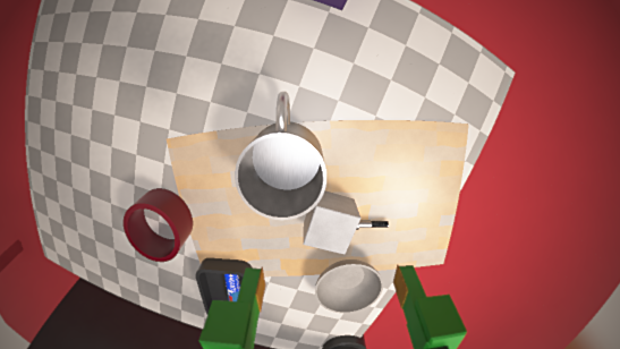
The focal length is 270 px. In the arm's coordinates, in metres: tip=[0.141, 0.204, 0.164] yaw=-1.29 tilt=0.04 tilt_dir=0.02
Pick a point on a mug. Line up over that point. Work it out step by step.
Mug: pixel (281, 168)
Going straight down, the gripper lands at: (322, 196)
Offset right in the picture ≈ -0.045 m
Offset up in the picture ≈ 0.006 m
Picture right, in the arm's axes = (cos(yaw), sin(yaw)) = (cos(-1.29), sin(-1.29)) = (0.277, -0.961)
Picture up, in the arm's axes = (-sin(yaw), cos(yaw)) = (0.961, 0.277)
Move = offset right × picture right + offset up × picture up = -0.045 × (0.277, -0.961) + 0.006 × (0.961, 0.277) = (-0.007, 0.045) m
Goal = tip + move = (0.141, 0.204) + (-0.007, 0.045) = (0.134, 0.249) m
Length of the move = √((-0.007)² + 0.045²) = 0.046 m
Lined up to begin with (within 0.02 m)? 0.046 ≥ 0.02, so no
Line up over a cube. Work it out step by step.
Cube: pixel (331, 223)
Going straight down, the gripper lands at: (322, 196)
Offset right in the picture ≈ 0.011 m
Offset up in the picture ≈ -0.044 m
Picture right, in the arm's axes = (cos(yaw), sin(yaw)) = (cos(-1.29), sin(-1.29)) = (0.277, -0.961)
Picture up, in the arm's axes = (-sin(yaw), cos(yaw)) = (0.961, 0.277)
Move = offset right × picture right + offset up × picture up = 0.011 × (0.277, -0.961) + (-0.044) × (0.961, 0.277) = (-0.039, -0.023) m
Goal = tip + move = (0.141, 0.204) + (-0.039, -0.023) = (0.102, 0.181) m
Length of the move = √((-0.039)² + (-0.023)²) = 0.045 m
Lined up to begin with (within 0.02 m)? 0.045 ≥ 0.02, so no
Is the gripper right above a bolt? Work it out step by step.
Bolt: pixel (373, 224)
Going straight down, the gripper lands at: (322, 196)
Offset right in the picture ≈ 0.072 m
Offset up in the picture ≈ -0.070 m
Picture right, in the arm's axes = (cos(yaw), sin(yaw)) = (cos(-1.29), sin(-1.29)) = (0.277, -0.961)
Picture up, in the arm's axes = (-sin(yaw), cos(yaw)) = (0.961, 0.277)
Move = offset right × picture right + offset up × picture up = 0.072 × (0.277, -0.961) + (-0.070) × (0.961, 0.277) = (-0.047, -0.089) m
Goal = tip + move = (0.141, 0.204) + (-0.047, -0.089) = (0.094, 0.115) m
Length of the move = √((-0.047)² + (-0.089)²) = 0.101 m
Lined up (within 0.02 m)? 0.101 ≥ 0.02, so no
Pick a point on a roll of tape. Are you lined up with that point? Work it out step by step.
Roll of tape: pixel (145, 233)
Going straight down, the gripper lands at: (322, 196)
Offset right in the picture ≈ -0.257 m
Offset up in the picture ≈ -0.079 m
Picture right, in the arm's axes = (cos(yaw), sin(yaw)) = (cos(-1.29), sin(-1.29)) = (0.277, -0.961)
Picture up, in the arm's axes = (-sin(yaw), cos(yaw)) = (0.961, 0.277)
Move = offset right × picture right + offset up × picture up = -0.257 × (0.277, -0.961) + (-0.079) × (0.961, 0.277) = (-0.147, 0.225) m
Goal = tip + move = (0.141, 0.204) + (-0.147, 0.225) = (-0.006, 0.429) m
Length of the move = √((-0.147)² + 0.225²) = 0.269 m
Lined up (within 0.02 m)? 0.269 ≥ 0.02, so no
